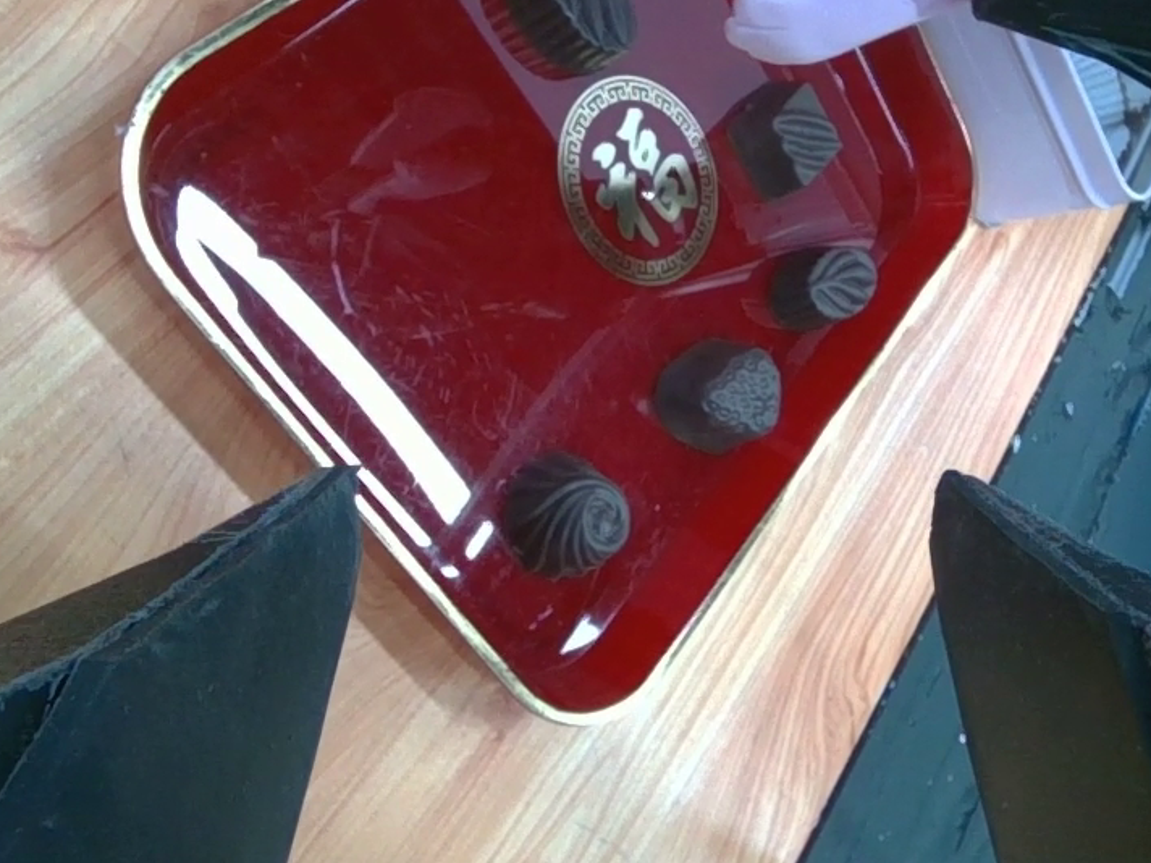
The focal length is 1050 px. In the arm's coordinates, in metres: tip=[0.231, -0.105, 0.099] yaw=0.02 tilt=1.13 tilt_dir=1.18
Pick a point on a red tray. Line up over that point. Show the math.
Red tray: pixel (445, 319)
Spot straight below the gripper: (358, 495)
Error right in the image ≈ 0.019 m
Error up in the image ≈ 0.040 m
Image right, in the arm's axes = (cos(yaw), sin(yaw)) = (cos(0.02), sin(0.02)) = (1.000, 0.020)
Image up, in the arm's axes = (-sin(yaw), cos(yaw)) = (-0.020, 1.000)
Move = error right * image right + error up * image up = 0.019 * (1.000, 0.020) + 0.040 * (-0.020, 1.000) = (0.018, 0.040) m
Target = tip + move = (0.231, -0.105) + (0.018, 0.040) = (0.249, -0.065) m
Distance to move = sqrt(0.018^2 + 0.040^2) = 0.044 m
Lined up before moving (within 0.02 m)? 0.044 >= 0.02, so no
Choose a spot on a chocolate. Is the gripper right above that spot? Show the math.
Chocolate: pixel (718, 383)
Spot straight below the gripper: (358, 495)
Error right in the image ≈ 0.091 m
Error up in the image ≈ 0.029 m
Image right, in the arm's axes = (cos(yaw), sin(yaw)) = (cos(0.02), sin(0.02)) = (1.000, 0.020)
Image up, in the arm's axes = (-sin(yaw), cos(yaw)) = (-0.020, 1.000)
Move = error right * image right + error up * image up = 0.091 * (1.000, 0.020) + 0.029 * (-0.020, 1.000) = (0.090, 0.031) m
Target = tip + move = (0.231, -0.105) + (0.090, 0.031) = (0.321, -0.074) m
Distance to move = sqrt(0.090^2 + 0.031^2) = 0.095 m
Lined up (within 0.02 m)? 0.095 >= 0.02, so no
